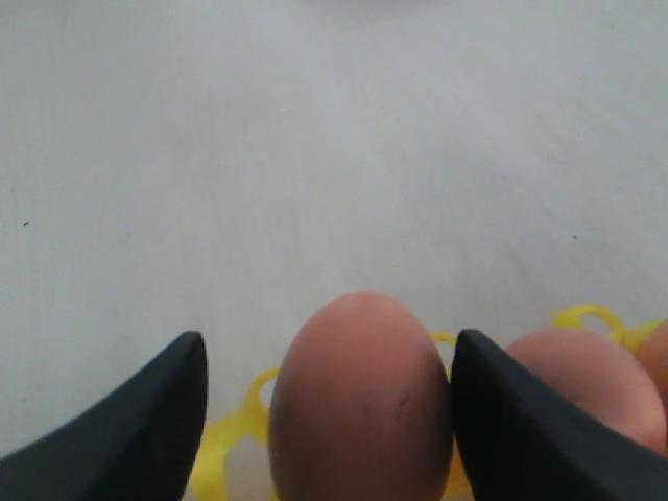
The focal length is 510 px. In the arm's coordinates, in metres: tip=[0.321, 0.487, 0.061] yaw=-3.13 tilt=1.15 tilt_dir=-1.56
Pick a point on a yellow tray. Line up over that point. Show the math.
Yellow tray: pixel (212, 454)
Spot straight below the gripper: (330, 365)
Offset right in the image ≈ -0.032 m
Offset up in the image ≈ -0.006 m
Image right, in the arm's axes = (cos(yaw), sin(yaw)) = (cos(-3.13), sin(-3.13)) = (-1.000, -0.012)
Image up, in the arm's axes = (-sin(yaw), cos(yaw)) = (0.012, -1.000)
Move = offset right × image right + offset up × image up = -0.032 × (-1.000, -0.012) + (-0.006) × (0.012, -1.000) = (0.032, 0.006) m
Goal = tip + move = (0.321, 0.487) + (0.032, 0.006) = (0.353, 0.493) m
Distance to move = √(0.032² + 0.006²) = 0.033 m
Lined up to begin with (within 0.02 m)? 0.033 ≥ 0.02, so no
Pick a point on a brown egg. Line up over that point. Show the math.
Brown egg: pixel (360, 397)
Spot straight below the gripper: (330, 365)
Offset right in the image ≈ 0.005 m
Offset up in the image ≈ -0.015 m
Image right, in the arm's axes = (cos(yaw), sin(yaw)) = (cos(-3.13), sin(-3.13)) = (-1.000, -0.012)
Image up, in the arm's axes = (-sin(yaw), cos(yaw)) = (0.012, -1.000)
Move = offset right × image right + offset up × image up = 0.005 × (-1.000, -0.012) + (-0.015) × (0.012, -1.000) = (-0.005, 0.015) m
Goal = tip + move = (0.321, 0.487) + (-0.005, 0.015) = (0.316, 0.502) m
Distance to move = √((-0.005)² + 0.015²) = 0.016 m
Lined up to begin with (within 0.02 m)? 0.016 < 0.02, so yes
